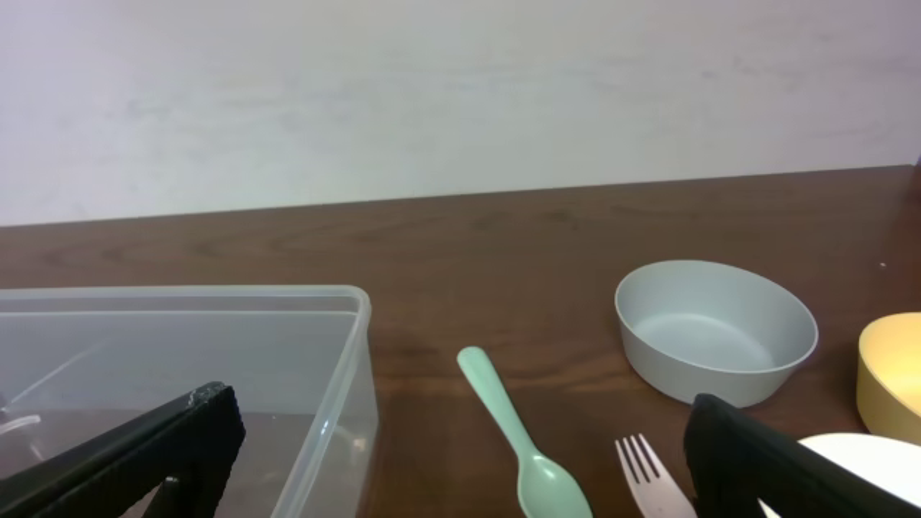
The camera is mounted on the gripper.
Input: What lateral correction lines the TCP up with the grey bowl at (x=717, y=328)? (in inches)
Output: 7.7 right
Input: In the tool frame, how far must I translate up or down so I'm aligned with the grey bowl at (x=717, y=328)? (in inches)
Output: 4.9 down
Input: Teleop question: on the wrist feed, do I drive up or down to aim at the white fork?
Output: down
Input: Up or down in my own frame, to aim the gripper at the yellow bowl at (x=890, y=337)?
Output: down
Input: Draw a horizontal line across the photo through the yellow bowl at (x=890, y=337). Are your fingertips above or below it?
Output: below
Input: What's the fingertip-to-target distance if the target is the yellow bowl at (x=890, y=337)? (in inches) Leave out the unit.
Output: 13.3
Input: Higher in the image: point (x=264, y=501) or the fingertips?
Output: the fingertips
